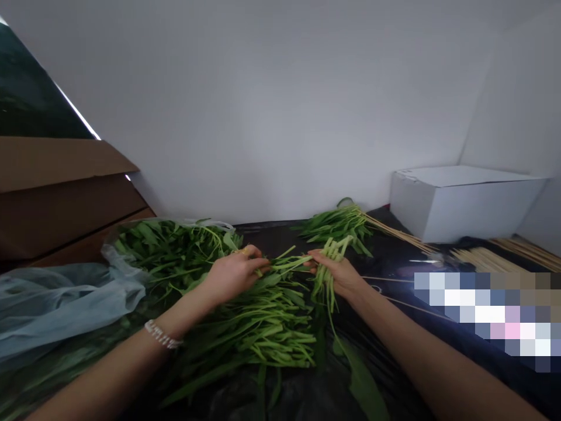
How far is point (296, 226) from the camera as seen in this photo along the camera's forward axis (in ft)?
2.363

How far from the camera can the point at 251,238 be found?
69.7 cm

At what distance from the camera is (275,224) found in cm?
77.4

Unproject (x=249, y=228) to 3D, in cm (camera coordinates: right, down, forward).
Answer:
(-13.0, 10.4, 77.5)

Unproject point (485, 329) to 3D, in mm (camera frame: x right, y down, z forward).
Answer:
(328, 253, 286)

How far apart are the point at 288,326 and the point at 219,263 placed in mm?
189

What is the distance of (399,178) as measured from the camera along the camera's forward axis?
1.885ft

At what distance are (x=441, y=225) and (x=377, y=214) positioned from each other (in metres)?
0.253

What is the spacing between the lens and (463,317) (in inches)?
11.91

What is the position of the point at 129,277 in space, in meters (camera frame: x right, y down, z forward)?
(-0.330, 0.195, 0.392)

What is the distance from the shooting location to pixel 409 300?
34.1cm

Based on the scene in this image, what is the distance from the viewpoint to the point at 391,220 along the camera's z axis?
2.166 ft

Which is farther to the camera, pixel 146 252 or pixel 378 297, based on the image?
pixel 146 252

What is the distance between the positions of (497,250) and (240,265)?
570 mm

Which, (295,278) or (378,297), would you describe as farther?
(295,278)

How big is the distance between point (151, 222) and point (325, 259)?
493mm

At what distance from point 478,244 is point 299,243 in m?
0.451

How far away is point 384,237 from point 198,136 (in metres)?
1.406

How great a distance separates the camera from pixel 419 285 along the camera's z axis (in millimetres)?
344

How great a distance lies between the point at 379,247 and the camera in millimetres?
506
